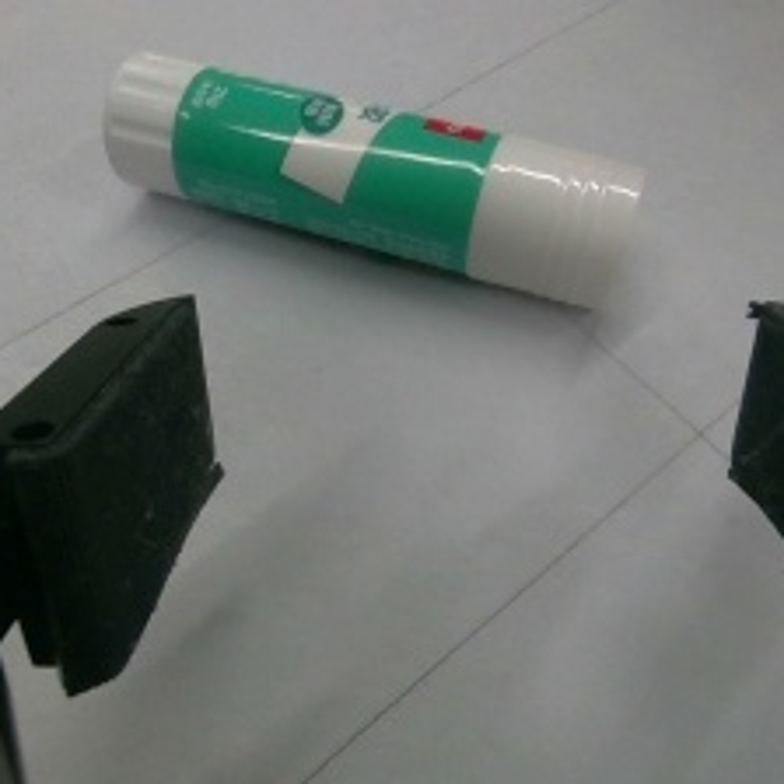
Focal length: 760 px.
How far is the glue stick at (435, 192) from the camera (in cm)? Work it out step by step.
Physical size ≈ 9.6 cm
Endpoints: (105, 110), (625, 240)
Size in the image = √((625 − 105)² + (240 − 110)²) = 536 px
Depth = focal length × physical size ÷ size in the image = 760 × 9.6 ÷ 536 = 13.6 cm
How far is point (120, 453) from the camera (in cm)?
8.1
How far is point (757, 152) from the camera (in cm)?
16.2
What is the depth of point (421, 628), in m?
0.115
